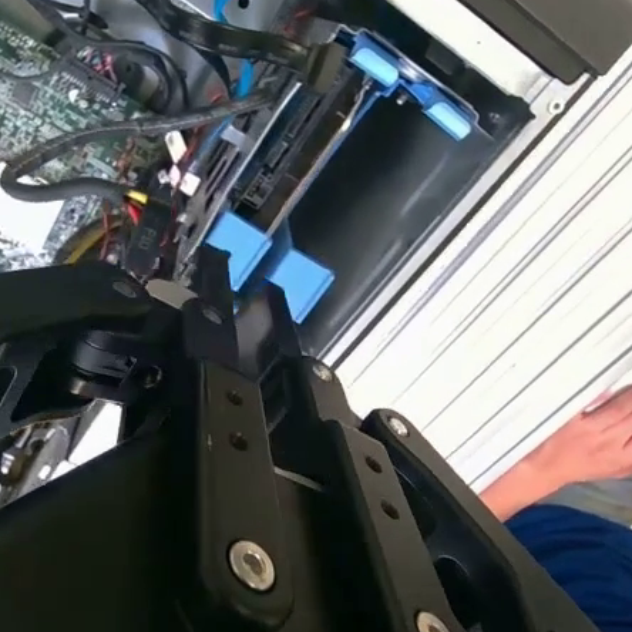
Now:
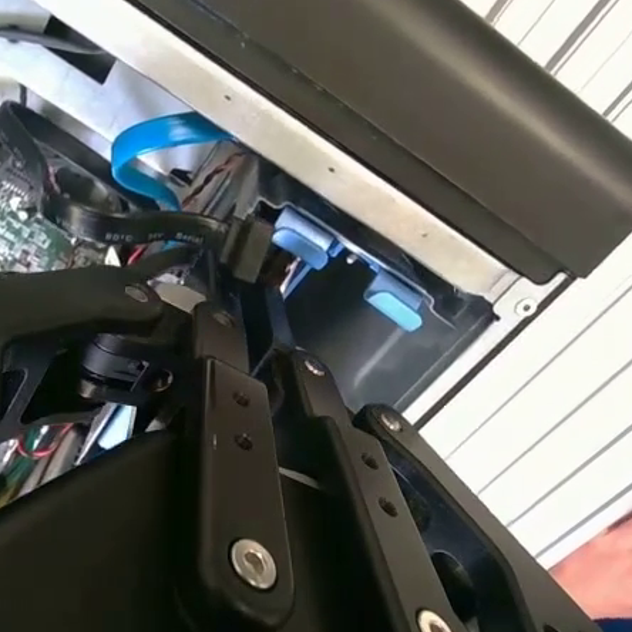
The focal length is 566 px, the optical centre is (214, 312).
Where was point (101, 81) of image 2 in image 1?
out of view
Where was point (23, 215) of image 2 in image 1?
[84, 104]
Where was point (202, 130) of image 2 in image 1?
out of view
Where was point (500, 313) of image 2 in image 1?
[535, 112]
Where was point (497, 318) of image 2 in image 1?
[533, 116]
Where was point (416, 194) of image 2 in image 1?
[473, 5]
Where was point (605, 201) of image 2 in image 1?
[623, 6]
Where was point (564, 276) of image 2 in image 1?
[587, 76]
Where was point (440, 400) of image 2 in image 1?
[482, 198]
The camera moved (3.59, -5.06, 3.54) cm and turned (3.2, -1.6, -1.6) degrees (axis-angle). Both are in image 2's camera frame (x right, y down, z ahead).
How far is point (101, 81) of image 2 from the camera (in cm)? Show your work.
Match in image 1: out of view, so can't triangulate
Depth ~ 18.7 cm
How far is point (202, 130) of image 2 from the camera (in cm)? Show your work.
Match in image 1: out of view, so can't triangulate
Depth ~ 13.3 cm
